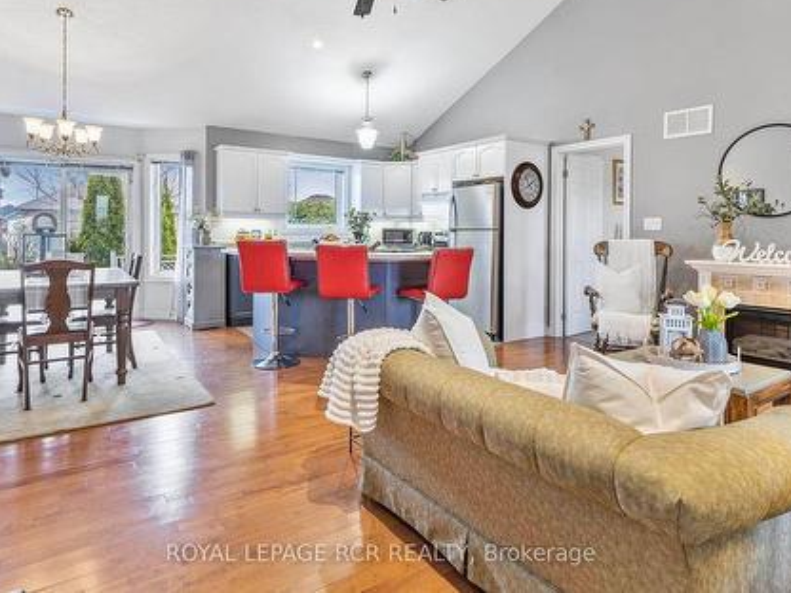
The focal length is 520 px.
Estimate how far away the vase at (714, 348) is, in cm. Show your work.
Opposite edges: (712, 329), (712, 364)
Actual size: about 18.7 cm
Apparent size = 364 - 329 = 35 px
Distance = focal length * actual size / apparent size = 520 * 18.7 / 35 = 277.8 cm
